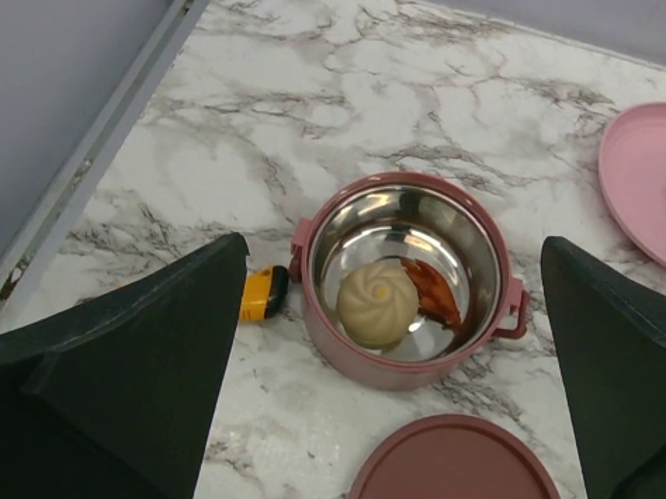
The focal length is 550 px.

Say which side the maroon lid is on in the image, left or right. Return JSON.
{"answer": "right"}
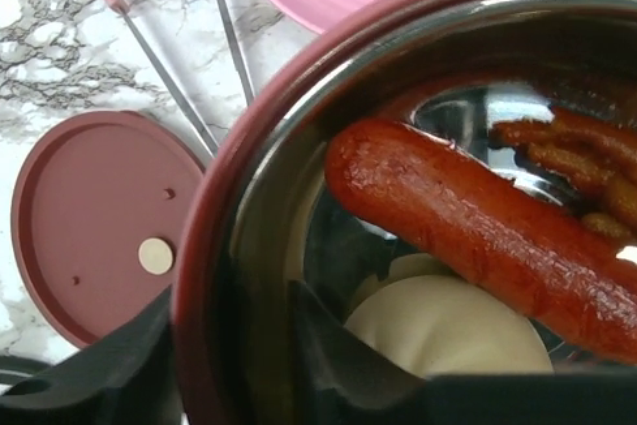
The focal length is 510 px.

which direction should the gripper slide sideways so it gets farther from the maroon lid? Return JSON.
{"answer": "right"}
